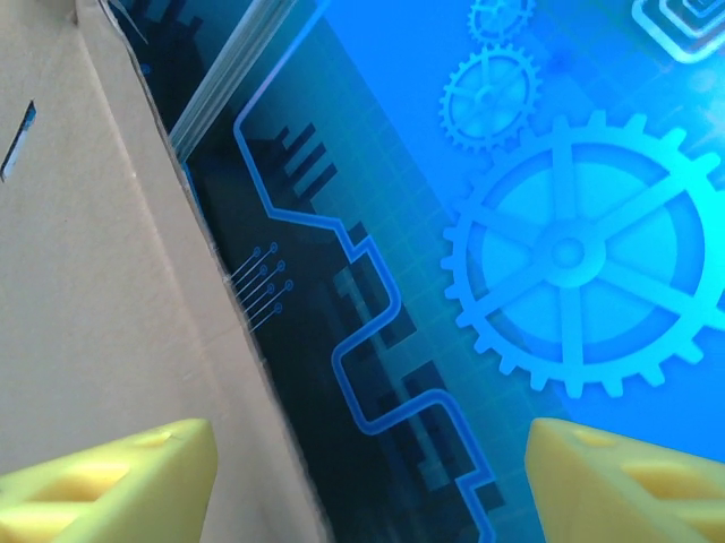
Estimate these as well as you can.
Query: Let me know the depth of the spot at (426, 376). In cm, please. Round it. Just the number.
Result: 55
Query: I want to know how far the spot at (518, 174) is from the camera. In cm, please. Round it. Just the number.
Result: 49
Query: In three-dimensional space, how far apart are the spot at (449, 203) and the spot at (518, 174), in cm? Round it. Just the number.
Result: 9
